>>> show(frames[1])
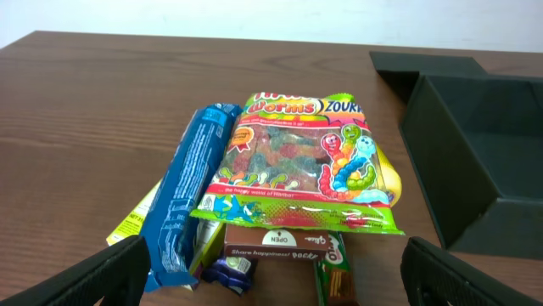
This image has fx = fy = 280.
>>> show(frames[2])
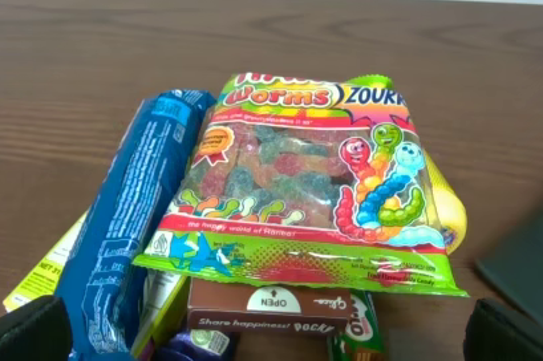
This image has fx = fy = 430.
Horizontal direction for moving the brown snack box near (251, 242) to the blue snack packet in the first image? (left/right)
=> Left.
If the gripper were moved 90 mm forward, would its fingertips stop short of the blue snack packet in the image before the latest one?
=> No.
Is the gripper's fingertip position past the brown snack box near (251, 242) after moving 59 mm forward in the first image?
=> No.
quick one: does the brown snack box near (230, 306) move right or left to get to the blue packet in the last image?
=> Left.
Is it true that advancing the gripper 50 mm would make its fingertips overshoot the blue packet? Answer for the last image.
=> No.
